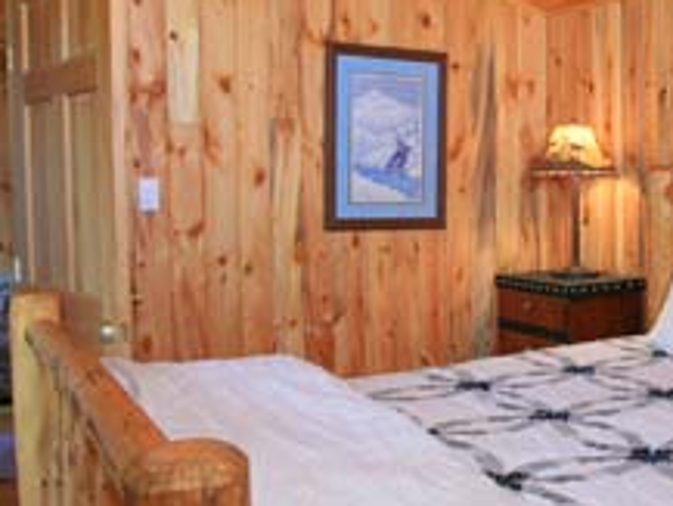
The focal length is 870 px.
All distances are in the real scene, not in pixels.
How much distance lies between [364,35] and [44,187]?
1.45 m

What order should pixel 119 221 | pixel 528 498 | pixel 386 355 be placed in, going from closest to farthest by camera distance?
pixel 528 498
pixel 119 221
pixel 386 355

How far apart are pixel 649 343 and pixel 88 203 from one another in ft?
5.97

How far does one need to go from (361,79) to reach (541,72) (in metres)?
0.92

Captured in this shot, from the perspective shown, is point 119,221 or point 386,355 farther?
point 386,355

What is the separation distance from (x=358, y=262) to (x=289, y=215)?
0.37 meters

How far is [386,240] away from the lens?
12.5 ft

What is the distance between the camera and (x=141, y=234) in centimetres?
339

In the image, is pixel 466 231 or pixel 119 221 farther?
pixel 466 231

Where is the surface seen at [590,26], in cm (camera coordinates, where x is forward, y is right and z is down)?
(373, 114, -101)

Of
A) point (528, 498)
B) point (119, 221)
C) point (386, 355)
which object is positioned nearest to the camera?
point (528, 498)

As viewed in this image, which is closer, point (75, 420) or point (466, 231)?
point (75, 420)

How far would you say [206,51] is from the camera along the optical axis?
346 centimetres

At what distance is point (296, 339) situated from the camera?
145 inches

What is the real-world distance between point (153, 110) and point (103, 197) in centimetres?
105

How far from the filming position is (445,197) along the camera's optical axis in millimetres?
3886

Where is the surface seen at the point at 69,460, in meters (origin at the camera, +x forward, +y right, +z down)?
(1.76, -0.49, 0.39)

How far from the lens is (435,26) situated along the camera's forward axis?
381 centimetres

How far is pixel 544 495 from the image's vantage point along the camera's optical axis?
157 cm

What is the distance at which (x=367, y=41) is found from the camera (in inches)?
146

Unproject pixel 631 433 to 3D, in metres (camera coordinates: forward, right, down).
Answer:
(1.91, 0.68, 0.41)

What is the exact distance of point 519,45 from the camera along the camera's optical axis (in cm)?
397

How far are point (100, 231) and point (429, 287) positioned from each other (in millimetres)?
1756
